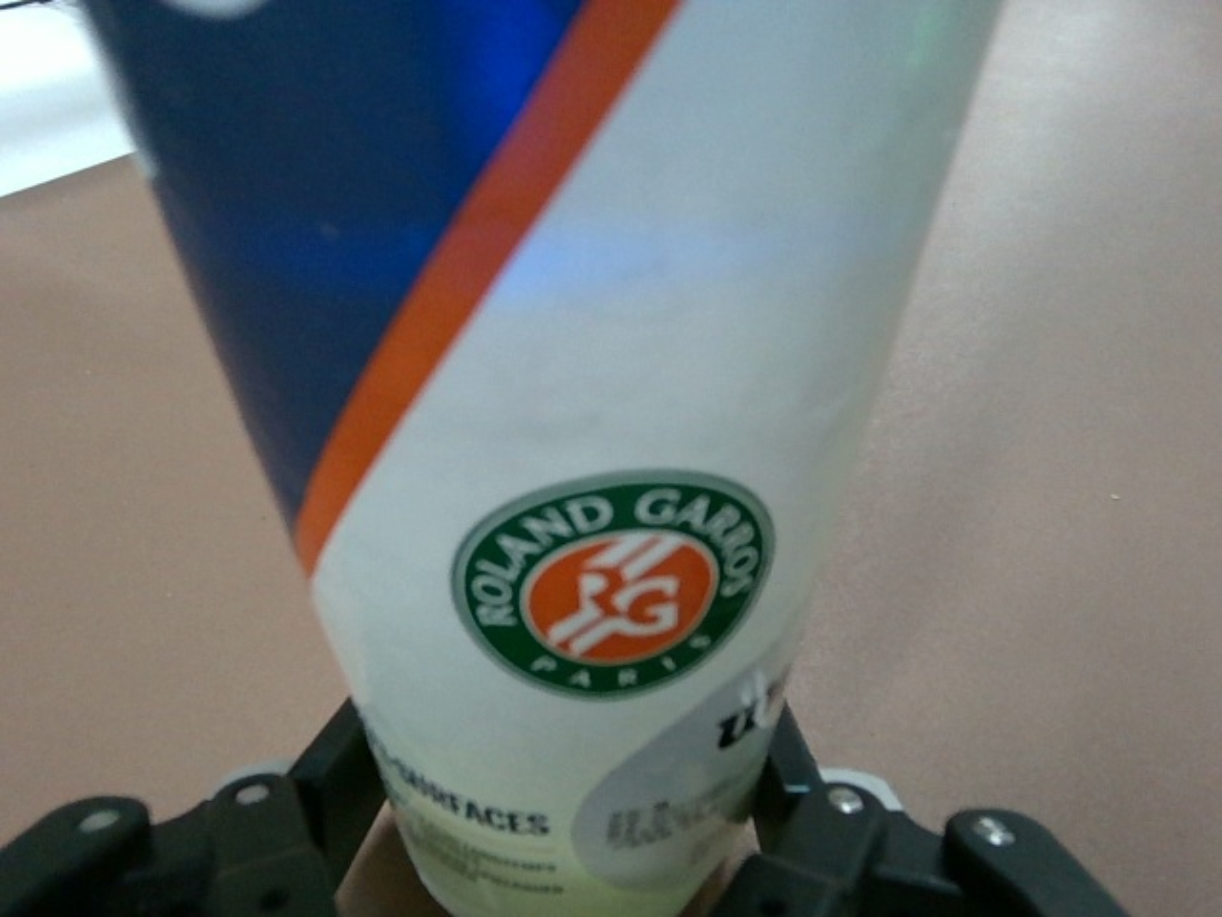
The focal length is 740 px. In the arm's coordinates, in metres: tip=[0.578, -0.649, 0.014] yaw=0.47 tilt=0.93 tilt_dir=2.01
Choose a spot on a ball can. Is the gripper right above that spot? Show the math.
Ball can: pixel (590, 440)
Going straight down, the gripper lands at: (571, 773)
Error right in the image ≈ 0.006 m
Error up in the image ≈ -0.035 m (measured in the arm's xy plane; from this camera angle, the point appears above the landing spot)
Image right, in the arm's axes = (cos(yaw), sin(yaw)) = (cos(0.47), sin(0.47)) = (0.892, 0.453)
Image up, in the arm's axes = (-sin(yaw), cos(yaw)) = (-0.453, 0.892)
Move = error right * image right + error up * image up = 0.006 * (0.892, 0.453) + (-0.035) * (-0.453, 0.892) = (0.021, -0.029) m
Target = tip + move = (0.578, -0.649) + (0.021, -0.029) = (0.599, -0.678) m
Length of the move = sqrt(0.021^2 + (-0.029)^2) = 0.036 m
Lined up (within 0.02 m)? 0.036 >= 0.02, so no
